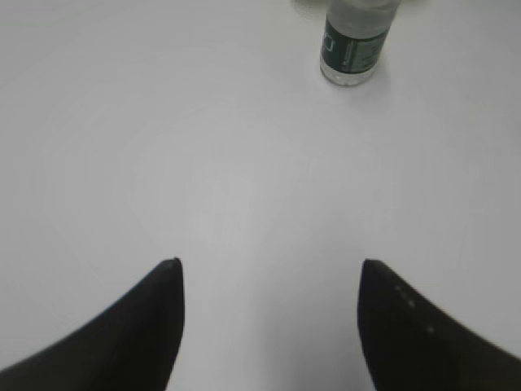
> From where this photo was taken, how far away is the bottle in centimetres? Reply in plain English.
Looks like 34.0 cm.
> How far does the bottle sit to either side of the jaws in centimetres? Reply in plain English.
It's 7.7 cm right.
